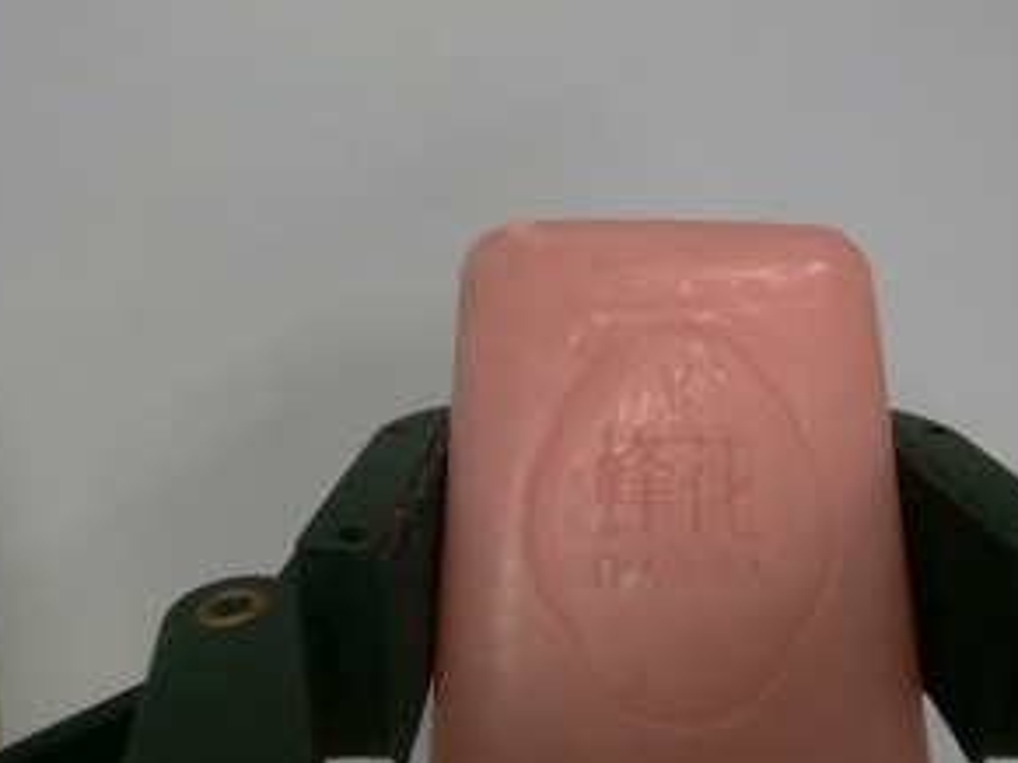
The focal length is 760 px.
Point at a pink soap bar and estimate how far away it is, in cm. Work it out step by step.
Location: (676, 691)
Edge pixels: (446, 532), (897, 532)
Size in the image = 897 - 446 = 451 px
Actual size ≈ 4.8 cm
Distance from the camera = focal length * actual size / size in the image = 760 * 4.8 / 451 = 8.1 cm
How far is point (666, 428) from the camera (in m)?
0.081
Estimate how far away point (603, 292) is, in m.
0.085
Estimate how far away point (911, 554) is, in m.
0.084
